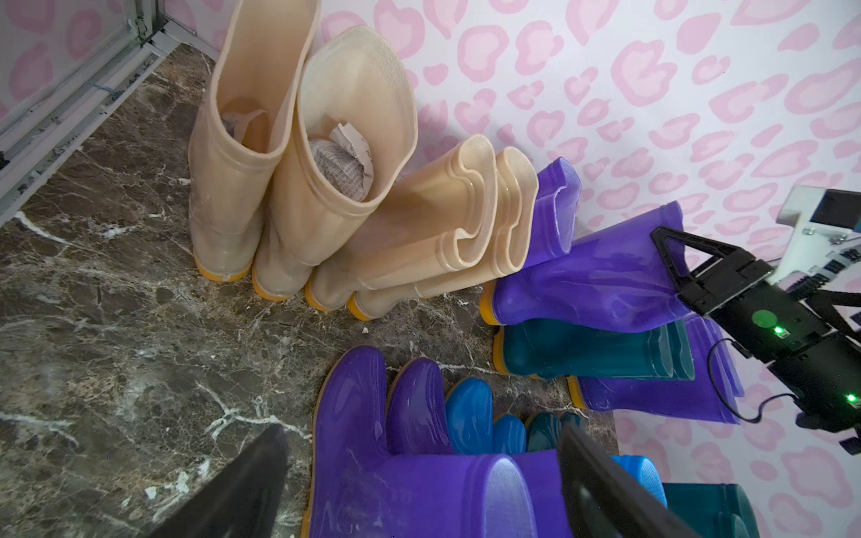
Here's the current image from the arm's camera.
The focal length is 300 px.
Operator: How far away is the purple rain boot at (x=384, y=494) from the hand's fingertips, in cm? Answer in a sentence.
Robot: The Euclidean distance from the gripper fingertips to the purple rain boot at (x=384, y=494) is 18.6cm.
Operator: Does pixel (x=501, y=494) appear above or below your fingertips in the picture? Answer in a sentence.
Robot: Pixel (x=501, y=494) appears below the fingertips in the picture.
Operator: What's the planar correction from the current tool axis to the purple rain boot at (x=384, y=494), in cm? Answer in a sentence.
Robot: The in-plane displacement from the gripper axis to the purple rain boot at (x=384, y=494) amounts to 2.9cm left and 16.8cm down.
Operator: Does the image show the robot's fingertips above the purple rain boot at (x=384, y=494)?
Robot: Yes.
